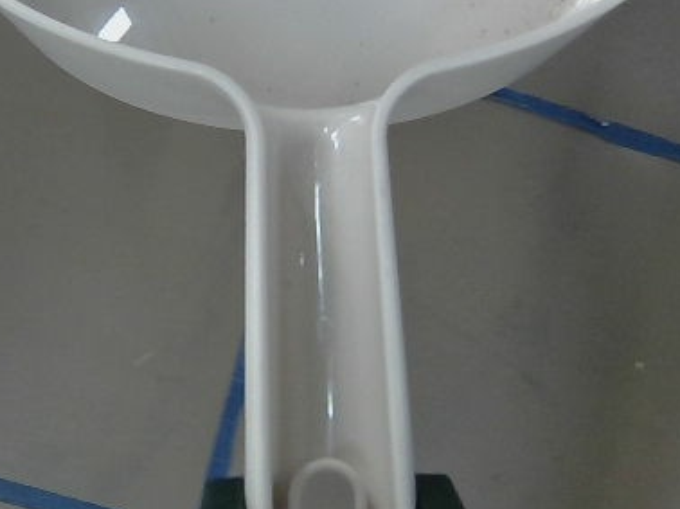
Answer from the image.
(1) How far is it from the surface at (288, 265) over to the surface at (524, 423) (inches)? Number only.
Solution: 9.9
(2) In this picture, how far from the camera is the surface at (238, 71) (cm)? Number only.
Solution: 24.9
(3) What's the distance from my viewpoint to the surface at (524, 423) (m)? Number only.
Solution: 0.387
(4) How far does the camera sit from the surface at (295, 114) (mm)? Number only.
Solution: 173
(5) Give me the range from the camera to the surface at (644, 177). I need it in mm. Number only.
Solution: 393
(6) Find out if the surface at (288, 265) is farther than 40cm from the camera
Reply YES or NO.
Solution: NO.
